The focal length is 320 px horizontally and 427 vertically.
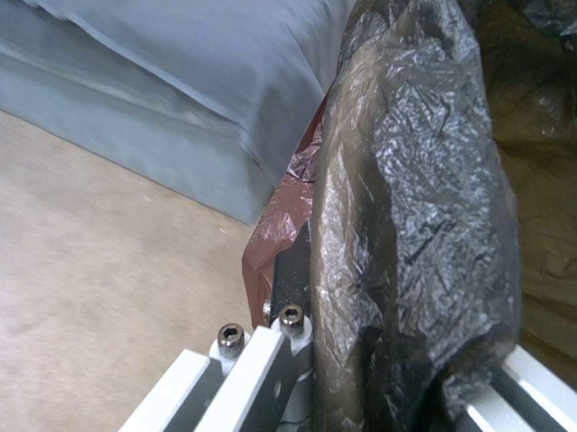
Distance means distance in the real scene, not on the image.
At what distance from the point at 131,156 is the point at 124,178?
0.154ft

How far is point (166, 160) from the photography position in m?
0.665

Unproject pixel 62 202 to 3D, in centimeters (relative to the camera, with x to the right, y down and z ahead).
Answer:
(-48.6, -2.2, 69.2)

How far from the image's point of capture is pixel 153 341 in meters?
0.527

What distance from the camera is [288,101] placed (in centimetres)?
48.4

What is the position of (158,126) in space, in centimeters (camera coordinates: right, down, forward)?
(-24.7, -12.7, 61.1)

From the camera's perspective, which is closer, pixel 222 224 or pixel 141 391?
pixel 141 391

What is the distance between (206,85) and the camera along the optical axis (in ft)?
1.555

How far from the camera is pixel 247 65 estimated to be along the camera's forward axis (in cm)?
45.2

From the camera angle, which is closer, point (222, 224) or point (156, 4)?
point (156, 4)

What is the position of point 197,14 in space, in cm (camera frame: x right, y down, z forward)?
(-14.2, -23.7, 50.0)

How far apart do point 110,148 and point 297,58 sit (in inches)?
19.50

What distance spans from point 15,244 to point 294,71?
1.953 ft

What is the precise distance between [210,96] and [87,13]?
228 millimetres

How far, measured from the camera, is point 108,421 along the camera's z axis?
46.1cm

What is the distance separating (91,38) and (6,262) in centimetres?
36.2

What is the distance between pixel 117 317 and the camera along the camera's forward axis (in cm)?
55.1

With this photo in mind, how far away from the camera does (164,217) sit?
0.674 metres

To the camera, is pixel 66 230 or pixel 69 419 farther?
pixel 66 230

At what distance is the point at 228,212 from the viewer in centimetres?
66.9

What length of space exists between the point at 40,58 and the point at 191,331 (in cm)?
48.4
